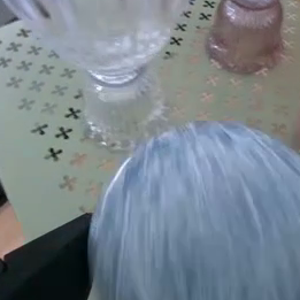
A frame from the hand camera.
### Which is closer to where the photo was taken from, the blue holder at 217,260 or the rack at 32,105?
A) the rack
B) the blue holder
B

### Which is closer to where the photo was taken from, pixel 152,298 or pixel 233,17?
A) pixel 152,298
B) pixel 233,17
A

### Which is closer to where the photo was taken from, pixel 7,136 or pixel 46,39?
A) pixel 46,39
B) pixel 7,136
A

